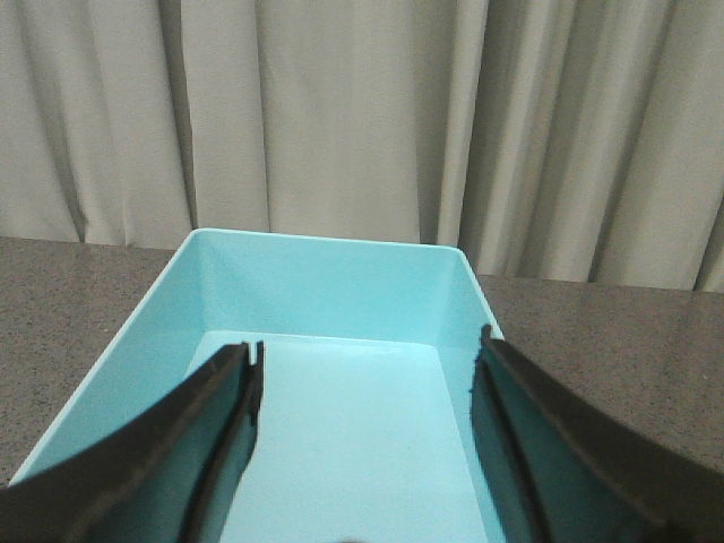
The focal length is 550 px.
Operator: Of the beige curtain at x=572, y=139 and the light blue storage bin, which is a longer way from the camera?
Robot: the beige curtain
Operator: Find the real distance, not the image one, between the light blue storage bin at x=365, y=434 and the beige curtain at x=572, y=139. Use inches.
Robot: 17.7 inches
